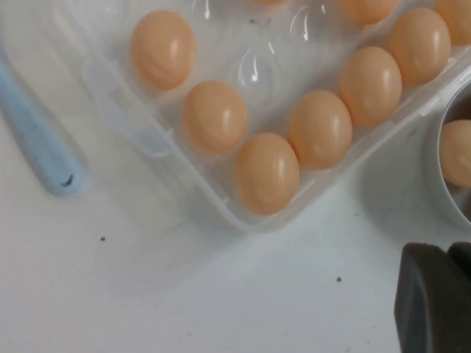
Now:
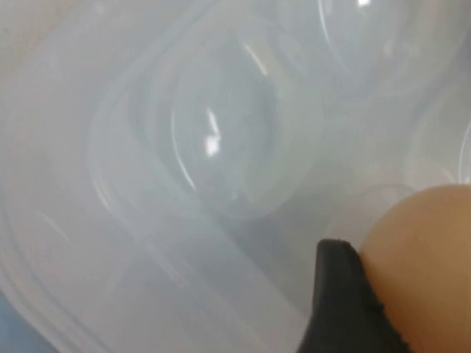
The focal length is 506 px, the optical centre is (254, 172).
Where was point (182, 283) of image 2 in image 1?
[97, 84]
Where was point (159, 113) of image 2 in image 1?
[95, 12]
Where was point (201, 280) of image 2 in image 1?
[106, 83]
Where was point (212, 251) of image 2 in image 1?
[113, 71]
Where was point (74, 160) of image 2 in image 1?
[55, 29]
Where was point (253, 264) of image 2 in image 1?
[131, 76]
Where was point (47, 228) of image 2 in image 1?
[38, 55]
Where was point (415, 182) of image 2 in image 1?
[203, 48]
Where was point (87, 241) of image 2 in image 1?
[55, 63]
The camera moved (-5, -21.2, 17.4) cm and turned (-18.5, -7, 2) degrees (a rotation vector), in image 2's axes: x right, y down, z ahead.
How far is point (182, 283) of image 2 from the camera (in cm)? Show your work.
Match in image 1: (97, 84)
Lens distortion: small
Without the rotation = (97, 84) rotated by (18.5, 7, -2) degrees = (143, -90)
Parallax in y = -90 − 283 = -373 px
Pixels from centre = -90 − 172 = -262 px
Depth = (focal length × move down − pixels from centre × move ahead) ÷ parallax = (506 × (-21.2) − (-262) × 17.4) ÷ (-373) = (-10727.2 − (-4558.8)) ÷ (-373) = -6168.4 ÷ (-373) = 16.5 cm
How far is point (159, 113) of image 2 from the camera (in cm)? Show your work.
Match in image 1: (95, 12)
Lens distortion: small
Without the rotation = (95, 12) rotated by (18.5, 7, -2) degrees = (131, -180)
Parallax in y = -180 − 113 = -293 px
Pixels from centre = -180 − 172 = -352 px
Depth = (focal length × move down − pixels from centre × move ahead) ÷ parallax = (506 × (-21.2) − (-352) × 17.4) ÷ (-293) = (-10727.2 − (-6124.8)) ÷ (-293) = -4602.4 ÷ (-293) = 15.7 cm
